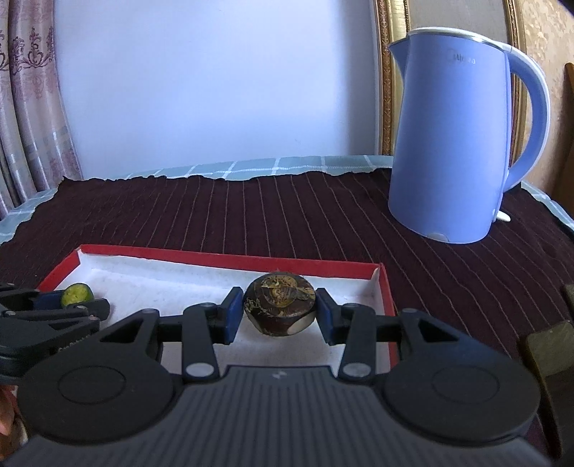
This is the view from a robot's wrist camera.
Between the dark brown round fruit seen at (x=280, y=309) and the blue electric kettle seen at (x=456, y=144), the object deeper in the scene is the blue electric kettle.
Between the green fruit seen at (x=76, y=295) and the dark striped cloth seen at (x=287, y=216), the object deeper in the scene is the dark striped cloth.
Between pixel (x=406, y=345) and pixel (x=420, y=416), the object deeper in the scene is pixel (x=406, y=345).
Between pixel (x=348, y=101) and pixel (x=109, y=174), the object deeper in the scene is pixel (x=109, y=174).
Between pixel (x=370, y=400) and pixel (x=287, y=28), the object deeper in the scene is pixel (x=287, y=28).
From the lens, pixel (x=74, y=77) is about 71.9 cm away.
